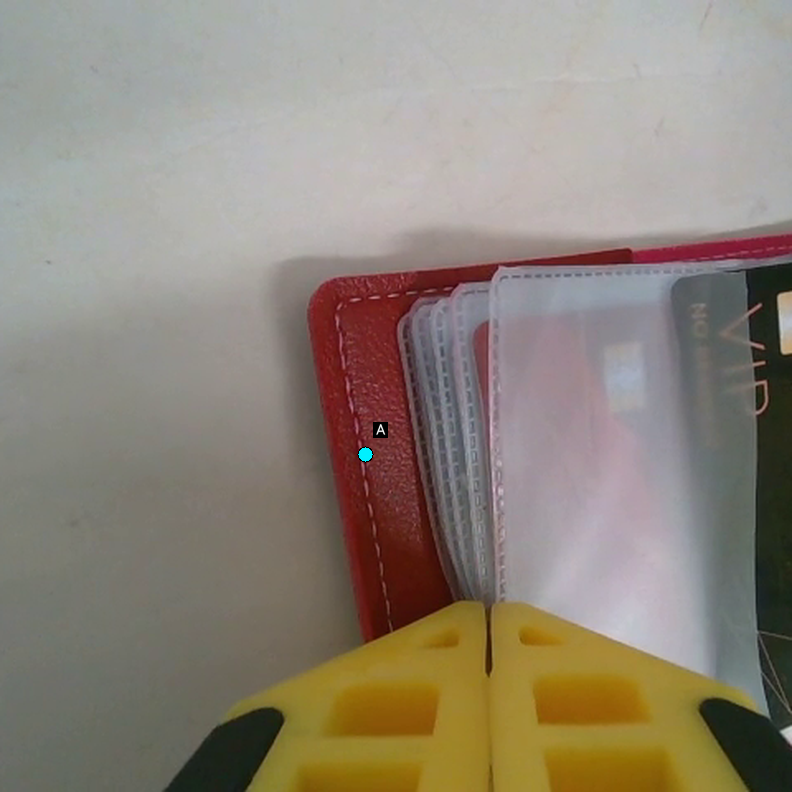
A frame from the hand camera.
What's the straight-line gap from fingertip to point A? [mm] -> 32 millimetres in a straight line.
